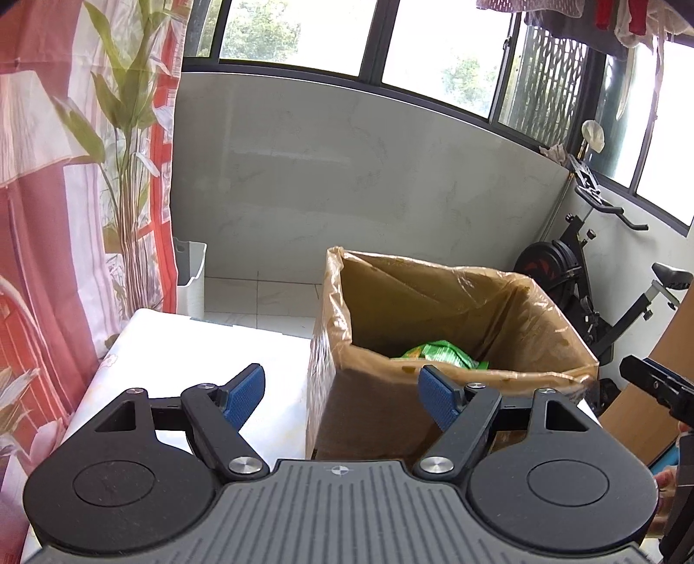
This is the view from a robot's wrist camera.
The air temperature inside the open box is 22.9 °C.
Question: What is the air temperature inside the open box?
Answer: The air temperature inside the open box is 22.9 °C.

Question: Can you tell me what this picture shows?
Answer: A black gripper with blue-tipped jaws faces an open box lined with brown plastic on a white surface, in a room with windows, a colorful floral curtain, hanging laundry and an exercise bike.

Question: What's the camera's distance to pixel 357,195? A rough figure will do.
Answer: 1490 mm

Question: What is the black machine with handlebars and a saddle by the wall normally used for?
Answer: It is an exercise bike, normally used for indoor cycling workouts.

